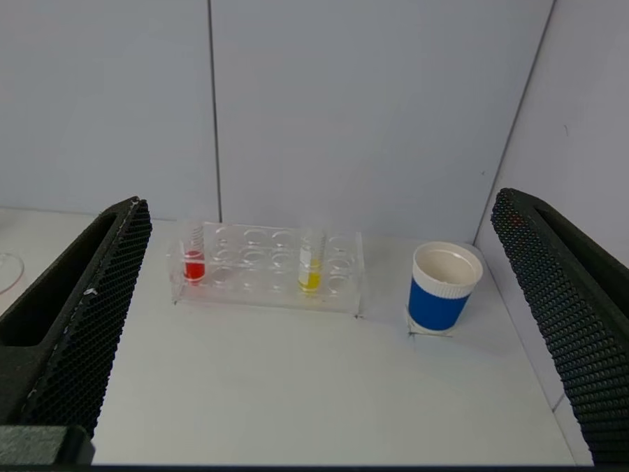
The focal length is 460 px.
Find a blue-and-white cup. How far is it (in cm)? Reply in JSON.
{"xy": [446, 263], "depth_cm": 53.7}
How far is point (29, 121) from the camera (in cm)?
64.7
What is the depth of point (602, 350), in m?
0.080
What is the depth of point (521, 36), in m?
0.535
